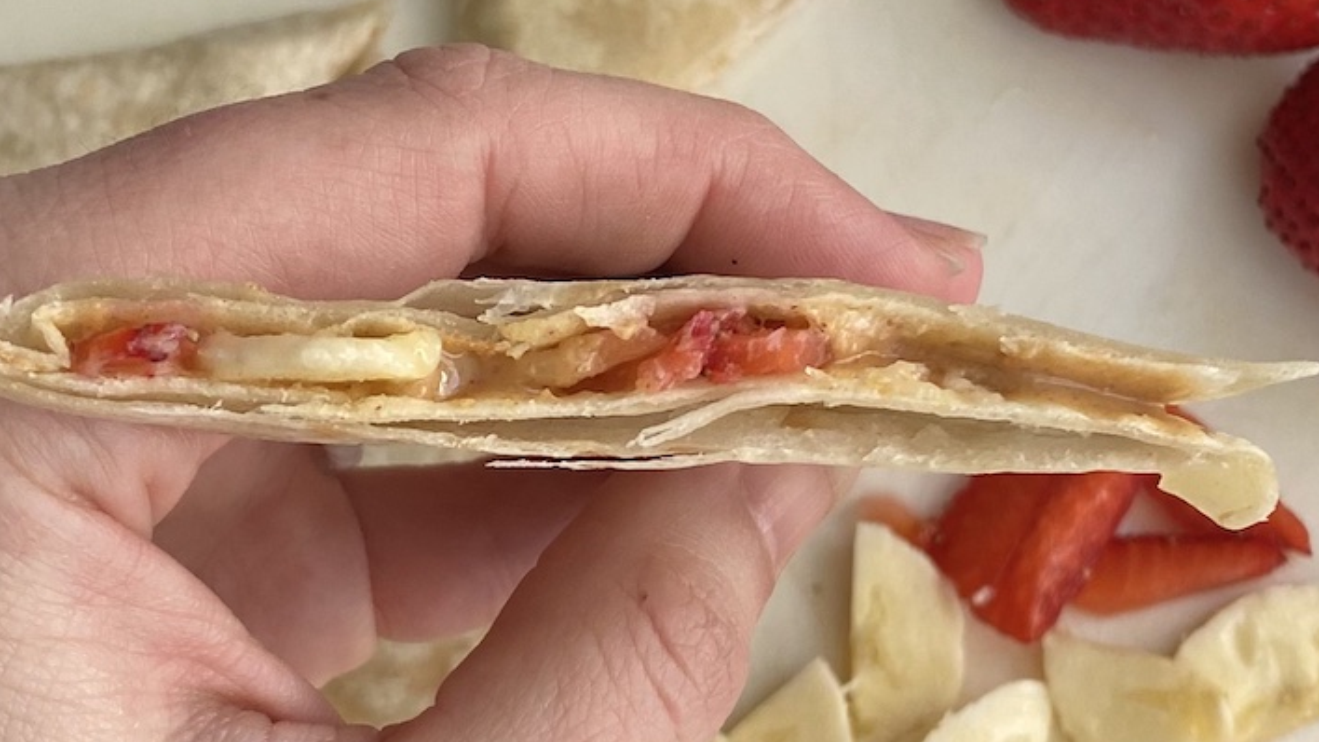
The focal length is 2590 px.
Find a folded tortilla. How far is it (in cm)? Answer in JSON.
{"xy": [634, 381], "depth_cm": 21.9}
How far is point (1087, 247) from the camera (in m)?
0.325
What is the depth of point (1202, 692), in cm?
30.8
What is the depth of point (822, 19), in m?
0.334
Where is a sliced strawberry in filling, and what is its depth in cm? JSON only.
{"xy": [720, 353], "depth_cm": 21.9}
